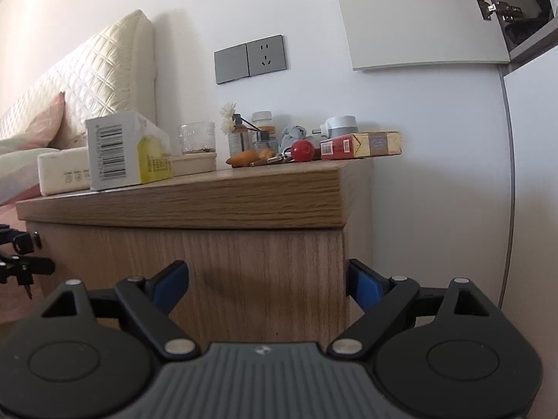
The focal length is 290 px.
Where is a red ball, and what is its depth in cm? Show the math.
Position in the image: (302, 149)
Edge pixels: (290, 151), (315, 149)
Apparent size = sqrt((315 - 290)^2 + (151 - 149)^2) = 25 px
Physical size ≈ 3.2 cm
Distance from the camera = focal length * physical size / apparent size = 290 * 3.2 / 25 = 37.1 cm
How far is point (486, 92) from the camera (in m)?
0.419
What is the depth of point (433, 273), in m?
0.519
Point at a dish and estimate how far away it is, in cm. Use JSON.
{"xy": [192, 162], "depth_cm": 42.3}
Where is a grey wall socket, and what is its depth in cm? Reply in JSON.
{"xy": [250, 58], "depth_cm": 59.5}
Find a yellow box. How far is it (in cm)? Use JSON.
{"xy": [125, 150], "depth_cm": 17.4}
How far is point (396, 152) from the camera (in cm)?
23.9
